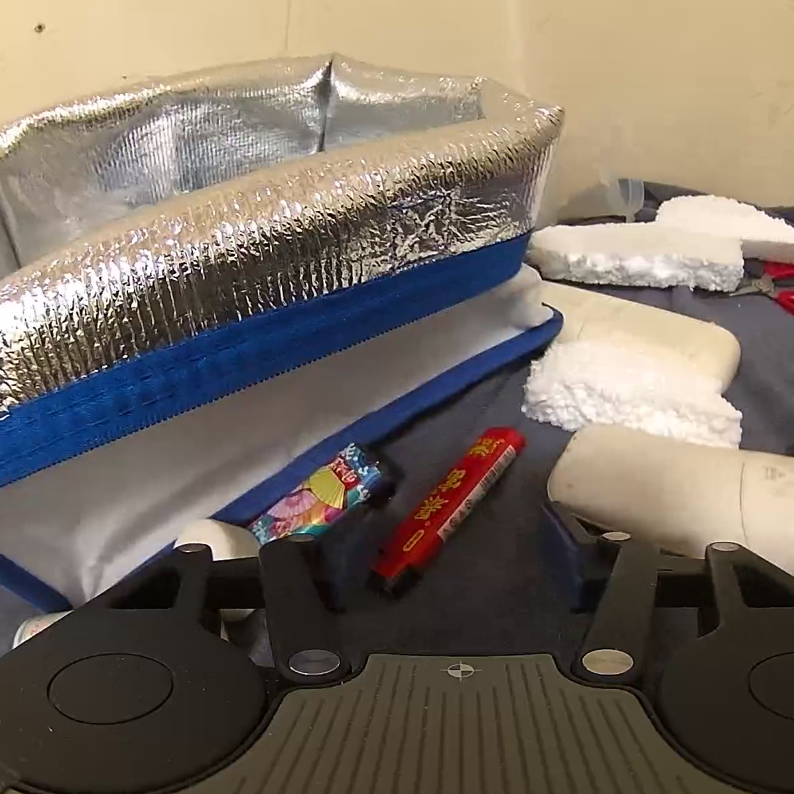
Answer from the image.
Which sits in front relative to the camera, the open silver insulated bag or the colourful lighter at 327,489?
The open silver insulated bag.
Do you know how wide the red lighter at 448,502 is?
1.6 centimeters.
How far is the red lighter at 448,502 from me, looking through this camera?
18.0 centimeters.
